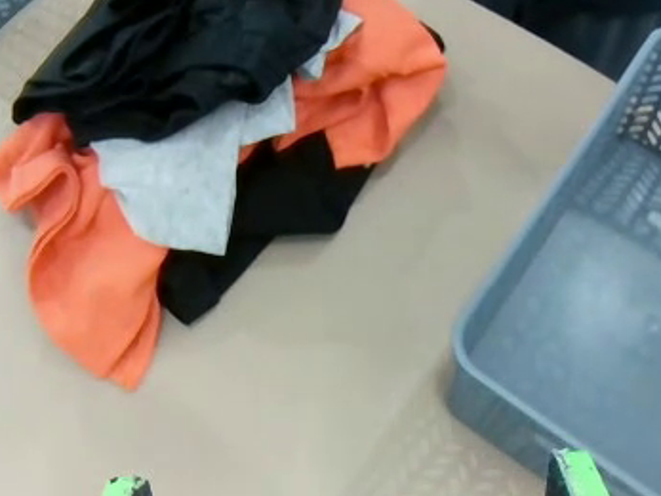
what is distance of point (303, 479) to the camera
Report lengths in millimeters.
437 millimeters
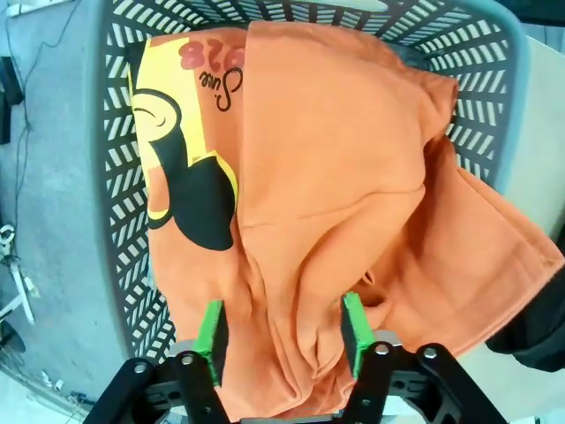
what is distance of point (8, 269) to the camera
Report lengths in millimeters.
1528 millimeters
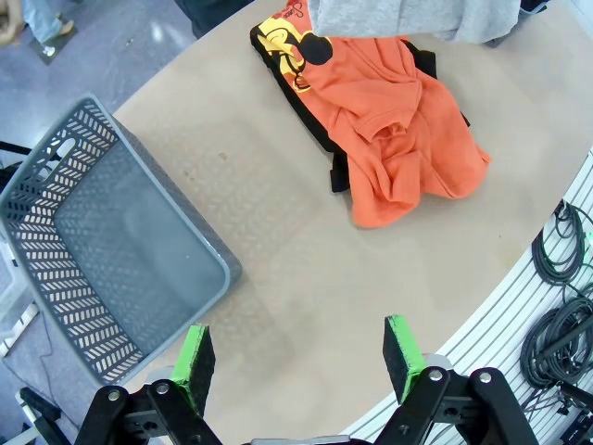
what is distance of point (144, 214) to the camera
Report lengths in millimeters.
446 millimeters
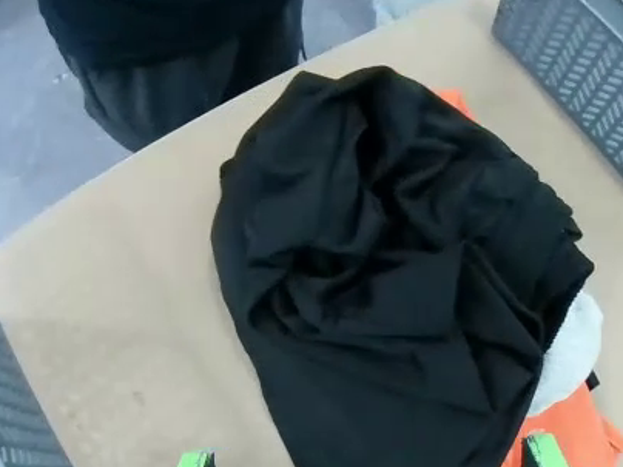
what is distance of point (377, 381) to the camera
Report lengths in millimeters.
280 millimeters
